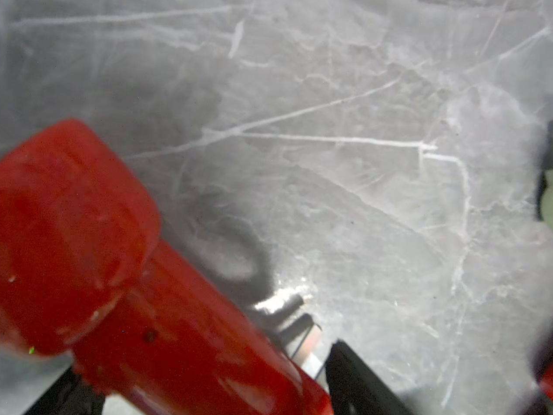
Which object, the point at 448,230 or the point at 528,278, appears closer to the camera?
the point at 448,230

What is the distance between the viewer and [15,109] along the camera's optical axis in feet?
0.228

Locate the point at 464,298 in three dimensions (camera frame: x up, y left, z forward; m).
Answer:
(-0.040, -0.087, 0.160)

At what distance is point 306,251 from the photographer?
119 millimetres

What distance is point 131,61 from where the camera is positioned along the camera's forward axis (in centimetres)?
8.0

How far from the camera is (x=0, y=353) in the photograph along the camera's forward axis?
79 millimetres

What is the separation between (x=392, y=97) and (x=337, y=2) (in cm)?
3.9

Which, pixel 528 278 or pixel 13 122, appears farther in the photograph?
pixel 528 278

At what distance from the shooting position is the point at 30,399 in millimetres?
86

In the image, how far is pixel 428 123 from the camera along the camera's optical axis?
13.1cm

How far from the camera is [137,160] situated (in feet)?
0.283

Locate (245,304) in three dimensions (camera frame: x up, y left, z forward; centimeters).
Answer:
(-3.4, 1.3, 11.2)

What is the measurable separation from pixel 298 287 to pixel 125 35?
10.3 centimetres

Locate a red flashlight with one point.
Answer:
(99, 273)

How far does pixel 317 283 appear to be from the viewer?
0.124 metres

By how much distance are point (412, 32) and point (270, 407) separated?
0.427ft

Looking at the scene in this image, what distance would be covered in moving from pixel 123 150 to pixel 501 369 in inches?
8.38
